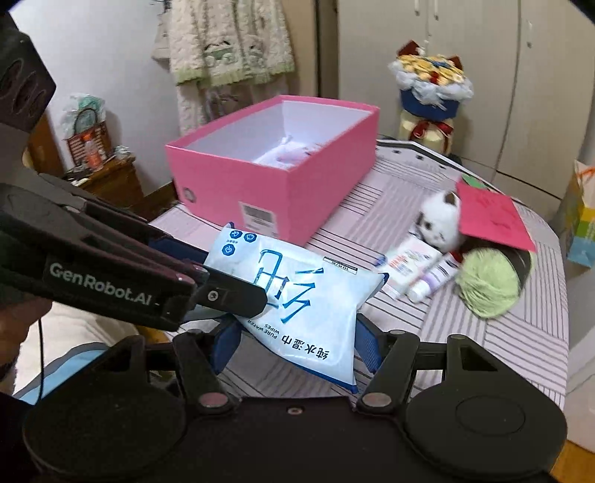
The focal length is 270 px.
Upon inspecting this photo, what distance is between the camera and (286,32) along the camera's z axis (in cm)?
94.0

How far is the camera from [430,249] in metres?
0.298

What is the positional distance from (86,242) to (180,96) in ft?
3.749

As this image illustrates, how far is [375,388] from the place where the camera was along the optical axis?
60 millimetres

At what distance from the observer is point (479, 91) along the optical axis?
27.89 inches

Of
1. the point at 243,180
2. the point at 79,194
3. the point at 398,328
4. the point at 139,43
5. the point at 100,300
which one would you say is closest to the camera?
the point at 100,300

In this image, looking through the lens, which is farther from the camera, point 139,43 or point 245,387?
point 139,43

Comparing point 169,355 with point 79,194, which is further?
point 79,194

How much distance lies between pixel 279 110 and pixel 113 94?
123.6 cm

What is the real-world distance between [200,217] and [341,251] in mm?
210

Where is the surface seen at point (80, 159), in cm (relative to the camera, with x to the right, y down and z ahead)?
(-105.6, -47.8, 100.1)

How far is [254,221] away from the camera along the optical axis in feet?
1.040

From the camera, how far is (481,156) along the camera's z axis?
0.861m

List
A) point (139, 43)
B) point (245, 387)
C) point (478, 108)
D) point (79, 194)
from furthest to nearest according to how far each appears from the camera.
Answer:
1. point (139, 43)
2. point (478, 108)
3. point (245, 387)
4. point (79, 194)

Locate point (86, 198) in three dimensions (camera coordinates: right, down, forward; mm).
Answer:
(-119, -33, 123)

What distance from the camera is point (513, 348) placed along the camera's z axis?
21.3cm

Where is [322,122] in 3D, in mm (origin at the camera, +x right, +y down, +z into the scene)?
(54, -259, 486)

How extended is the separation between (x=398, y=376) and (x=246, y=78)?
1.224 metres

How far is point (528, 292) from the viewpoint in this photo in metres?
0.263

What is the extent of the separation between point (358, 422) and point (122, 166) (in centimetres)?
133.1

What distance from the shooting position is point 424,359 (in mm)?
81

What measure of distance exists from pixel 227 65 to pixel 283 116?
2.115 feet

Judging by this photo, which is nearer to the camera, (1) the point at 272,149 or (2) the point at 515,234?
(2) the point at 515,234
